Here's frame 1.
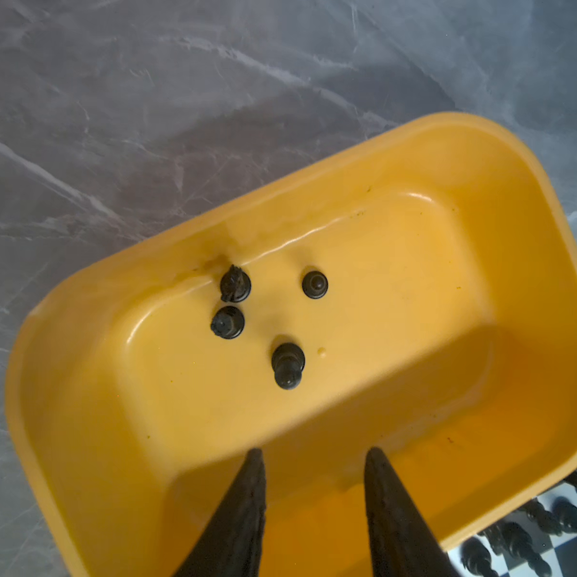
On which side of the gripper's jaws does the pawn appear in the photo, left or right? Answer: right
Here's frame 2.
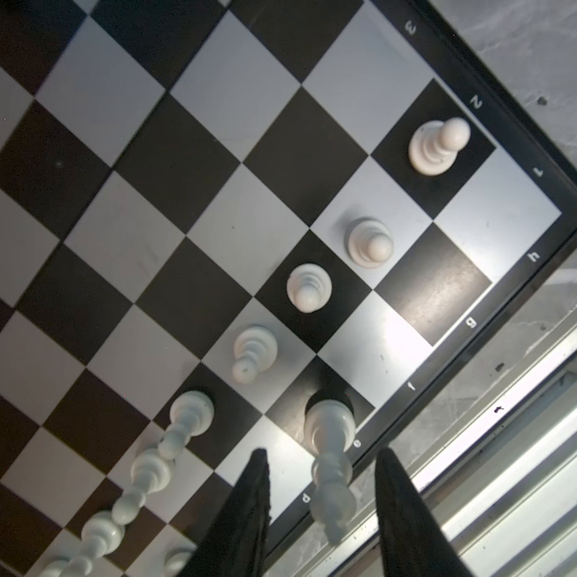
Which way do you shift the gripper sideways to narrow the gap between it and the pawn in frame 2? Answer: right
